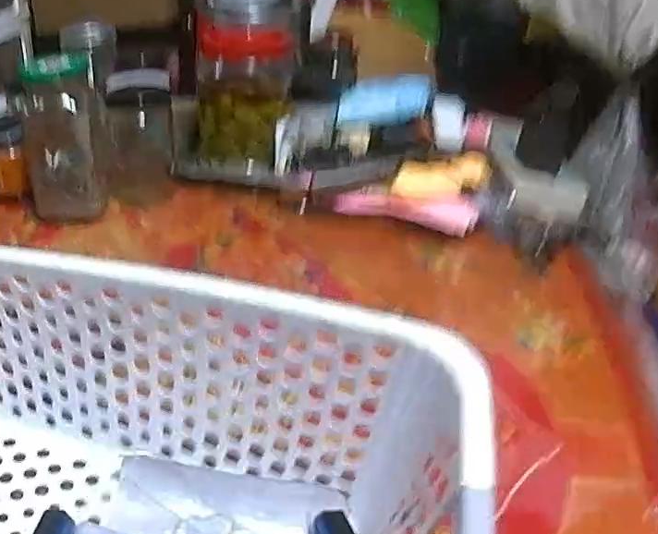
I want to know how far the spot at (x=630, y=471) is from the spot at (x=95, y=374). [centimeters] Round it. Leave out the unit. 34
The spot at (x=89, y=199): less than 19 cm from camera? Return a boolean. false
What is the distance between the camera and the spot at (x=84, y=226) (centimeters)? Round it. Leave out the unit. 47
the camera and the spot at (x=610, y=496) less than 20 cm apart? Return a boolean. false
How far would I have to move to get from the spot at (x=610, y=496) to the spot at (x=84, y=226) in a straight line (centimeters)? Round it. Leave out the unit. 46
